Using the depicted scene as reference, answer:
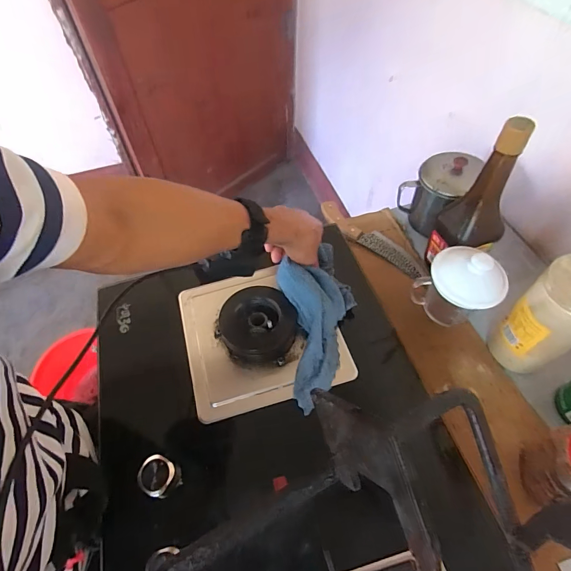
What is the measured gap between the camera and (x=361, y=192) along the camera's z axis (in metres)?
1.614

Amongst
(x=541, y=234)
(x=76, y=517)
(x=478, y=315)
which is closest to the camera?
(x=76, y=517)

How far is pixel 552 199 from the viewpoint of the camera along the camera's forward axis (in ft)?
2.123

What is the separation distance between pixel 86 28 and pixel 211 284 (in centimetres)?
122.8

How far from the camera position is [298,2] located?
1.321 metres

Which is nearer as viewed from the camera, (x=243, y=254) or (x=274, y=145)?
(x=243, y=254)

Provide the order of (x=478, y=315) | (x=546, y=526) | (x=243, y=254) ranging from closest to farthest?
(x=546, y=526) → (x=478, y=315) → (x=243, y=254)

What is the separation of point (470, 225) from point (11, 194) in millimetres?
558

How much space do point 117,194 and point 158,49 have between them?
1.204 m

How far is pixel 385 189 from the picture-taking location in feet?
4.993

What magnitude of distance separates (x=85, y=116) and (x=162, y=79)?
0.485 metres

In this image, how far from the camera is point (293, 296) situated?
1.613ft

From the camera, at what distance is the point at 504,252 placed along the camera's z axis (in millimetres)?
722

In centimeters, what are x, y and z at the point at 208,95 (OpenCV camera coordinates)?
(-32.4, -77.2, 149.6)

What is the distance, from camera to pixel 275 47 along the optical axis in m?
1.471

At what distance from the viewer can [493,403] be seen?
0.524m

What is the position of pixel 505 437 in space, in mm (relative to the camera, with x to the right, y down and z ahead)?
(295, 207, 496)

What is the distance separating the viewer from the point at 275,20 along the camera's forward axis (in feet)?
4.534

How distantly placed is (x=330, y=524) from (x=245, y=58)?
1634 mm

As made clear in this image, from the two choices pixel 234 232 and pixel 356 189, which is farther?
pixel 356 189

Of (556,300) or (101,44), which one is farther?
(101,44)

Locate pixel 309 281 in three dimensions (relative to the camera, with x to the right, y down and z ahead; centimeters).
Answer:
(3.0, -0.4, 49.4)

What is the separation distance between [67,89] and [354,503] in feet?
5.944
